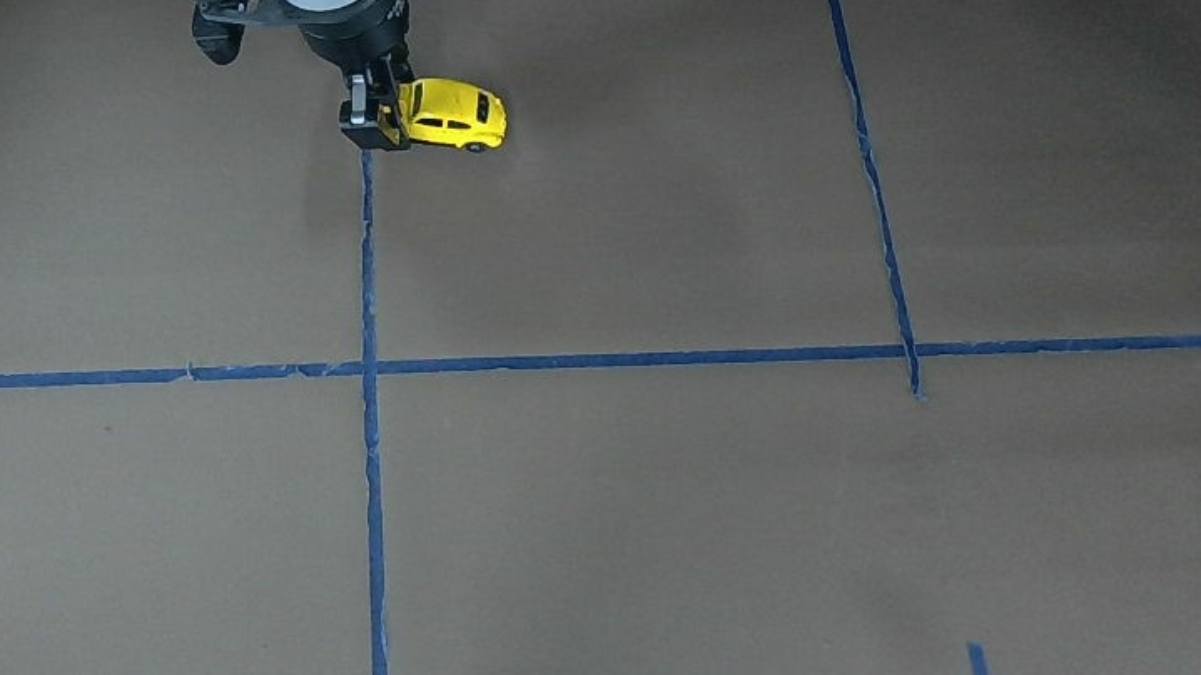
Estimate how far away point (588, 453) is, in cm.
81.5
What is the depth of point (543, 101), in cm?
93.0
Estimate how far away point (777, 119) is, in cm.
93.1
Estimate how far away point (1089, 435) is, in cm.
84.0
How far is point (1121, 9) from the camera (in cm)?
100.2
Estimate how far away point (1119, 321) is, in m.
0.879
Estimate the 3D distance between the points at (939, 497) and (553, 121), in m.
0.395
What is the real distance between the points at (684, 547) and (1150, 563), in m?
0.328
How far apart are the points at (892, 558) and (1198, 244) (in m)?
0.374
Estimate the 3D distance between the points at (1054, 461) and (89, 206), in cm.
73.3
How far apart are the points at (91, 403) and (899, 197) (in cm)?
63.5
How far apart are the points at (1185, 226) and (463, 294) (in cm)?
57.8
